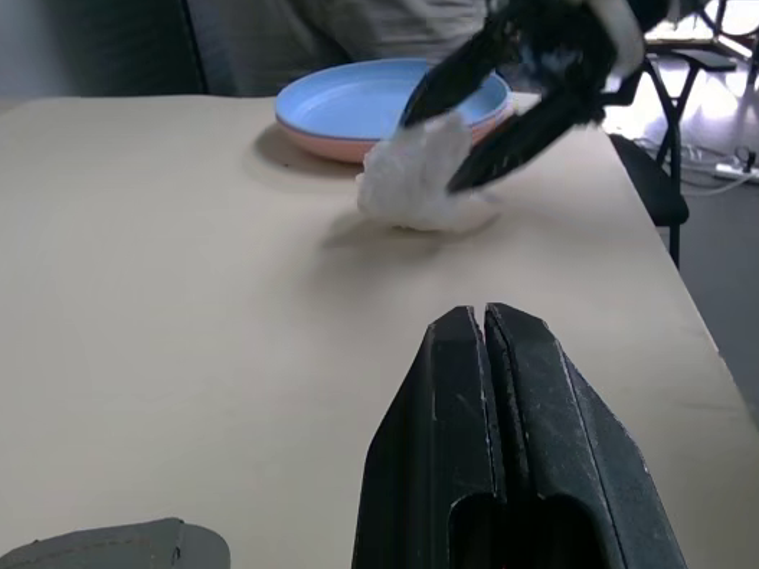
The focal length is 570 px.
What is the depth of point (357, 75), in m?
0.534
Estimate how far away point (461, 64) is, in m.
0.294
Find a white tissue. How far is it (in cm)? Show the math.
Location: (412, 166)
Edge pixels: (402, 129), (431, 230)
Size in the image = √((431 - 402)² + (230 - 129)²) = 105 px
Real size ≈ 5.9 cm
Distance from the camera = focal length · real size / size in the image = 570 · 5.9 / 105 = 32.0 cm
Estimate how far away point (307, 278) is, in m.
0.299
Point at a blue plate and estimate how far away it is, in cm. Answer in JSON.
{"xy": [347, 101], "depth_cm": 51.3}
